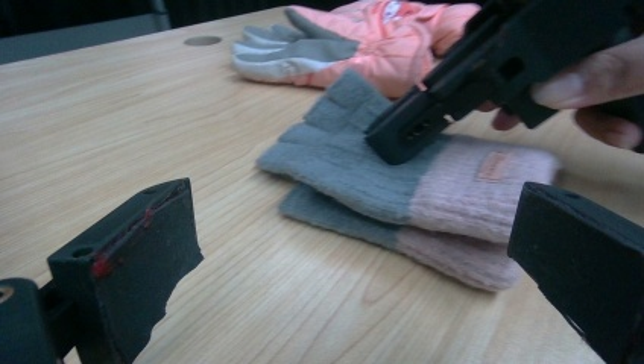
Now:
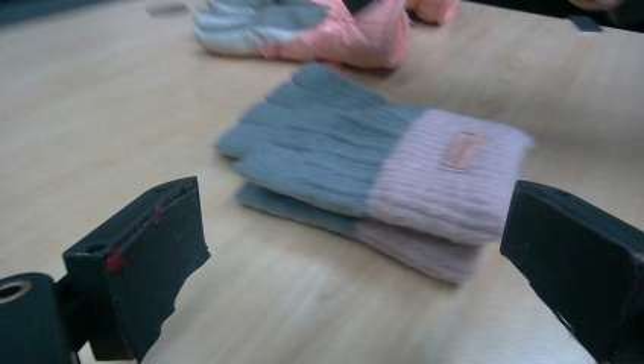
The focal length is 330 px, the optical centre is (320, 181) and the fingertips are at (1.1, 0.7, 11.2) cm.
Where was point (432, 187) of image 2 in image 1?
[469, 194]
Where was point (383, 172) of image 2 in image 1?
[421, 184]
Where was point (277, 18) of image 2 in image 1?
[309, 50]
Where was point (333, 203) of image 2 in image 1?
[376, 206]
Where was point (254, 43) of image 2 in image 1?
[288, 71]
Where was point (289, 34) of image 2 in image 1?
[321, 64]
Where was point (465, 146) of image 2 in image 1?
[496, 161]
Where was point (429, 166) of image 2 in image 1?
[464, 178]
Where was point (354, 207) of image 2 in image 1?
[397, 210]
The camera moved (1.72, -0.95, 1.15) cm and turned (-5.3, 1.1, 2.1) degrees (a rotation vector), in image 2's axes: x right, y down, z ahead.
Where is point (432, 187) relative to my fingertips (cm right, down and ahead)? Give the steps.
Match in image 1: (469, 194)
Lens distortion: small
Corrected for the turn = (469, 194) rotated by (5.3, -1.1, -2.1) degrees = (461, 158)
Parallax in x = 461 - 432 = 29 px
Pixels from centre = 461 - 320 = 141 px
Depth = (focal length × move right - pixels from centre × move ahead) / parallax = (330 × 1.72 - 141 × 1.15) / 29 = (567.6 - 162.15) / 29 = 405.45 / 29 = 14.0 cm
Right of the camera = (x - centre x) × depth / focal length = (432 - 320) × 14.0 / 330 = 4.8 cm
Down from the camera = (y - centre y) × depth / focal length = (187 - 181) × 14.0 / 330 = 0.3 cm
From the fingertips = (right, down, depth) - fingertips = (4.8, 0.3, 14.0) - (1.1, 0.7, 11.2) = (3.7, -0.4, 2.8) cm
Between the fingers? no
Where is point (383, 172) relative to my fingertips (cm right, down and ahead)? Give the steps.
Match in image 1: (421, 184)
Lens distortion: small
Corrected for the turn = (421, 184) rotated by (5.3, -1.1, -2.1) degrees = (414, 150)
Parallax in x = 414 - 383 = 31 px
Pixels from centre = 414 - 320 = 94 px
Depth = (focal length × move right - pixels from centre × move ahead) / parallax = (330 × 1.72 - 94 × 1.15) / 31 = (567.6 - 108.1) / 31 = 459.5 / 31 = 14.8 cm
Right of the camera = (x - centre x) × depth / focal length = (383 - 320) × 14.8 / 330 = 2.8 cm
Down from the camera = (y - centre y) × depth / focal length = (172 - 181) × 14.8 / 330 = -0.4 cm
From the fingertips = (right, down, depth) - fingertips = (2.8, -0.4, 14.8) - (1.1, 0.7, 11.2) = (1.7, -1.1, 3.6) cm
Between the fingers? no
